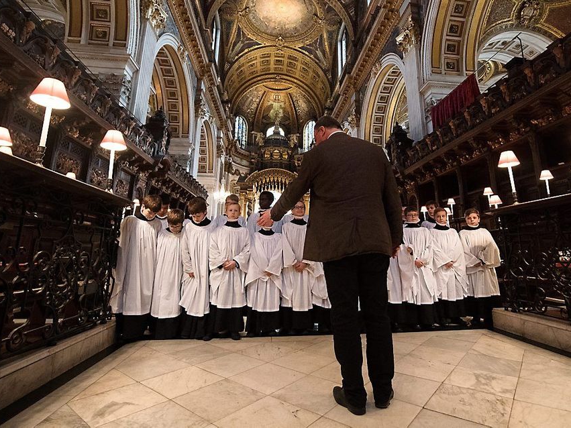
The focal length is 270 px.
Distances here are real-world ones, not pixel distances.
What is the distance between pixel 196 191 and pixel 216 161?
488 cm

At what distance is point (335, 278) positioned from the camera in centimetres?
158

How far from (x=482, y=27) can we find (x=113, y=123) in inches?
430

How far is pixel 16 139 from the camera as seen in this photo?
435 centimetres

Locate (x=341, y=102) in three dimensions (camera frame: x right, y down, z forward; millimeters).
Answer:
(3456, -6756, 16307)

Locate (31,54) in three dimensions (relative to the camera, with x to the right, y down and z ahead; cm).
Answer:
(-372, -234, 404)

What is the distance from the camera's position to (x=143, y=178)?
8.78 m

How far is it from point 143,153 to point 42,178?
258 inches

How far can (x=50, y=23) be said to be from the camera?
10.4 meters

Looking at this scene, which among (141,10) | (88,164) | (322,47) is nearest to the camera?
(88,164)

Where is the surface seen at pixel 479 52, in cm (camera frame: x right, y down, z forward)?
(780, -648, 1065)

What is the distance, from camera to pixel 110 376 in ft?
6.27

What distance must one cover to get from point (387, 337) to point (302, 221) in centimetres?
203

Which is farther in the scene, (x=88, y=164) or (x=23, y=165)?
(x=88, y=164)

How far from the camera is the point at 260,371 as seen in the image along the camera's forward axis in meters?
1.98

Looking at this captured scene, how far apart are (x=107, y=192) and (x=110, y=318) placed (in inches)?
48.2

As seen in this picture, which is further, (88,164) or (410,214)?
(88,164)

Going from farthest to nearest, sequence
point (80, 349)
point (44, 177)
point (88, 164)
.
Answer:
1. point (88, 164)
2. point (80, 349)
3. point (44, 177)

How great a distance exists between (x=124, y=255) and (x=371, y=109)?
1339 cm

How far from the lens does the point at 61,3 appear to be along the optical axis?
844cm

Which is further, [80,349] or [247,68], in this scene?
[247,68]

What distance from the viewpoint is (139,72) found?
7414mm

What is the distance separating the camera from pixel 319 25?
1806 centimetres
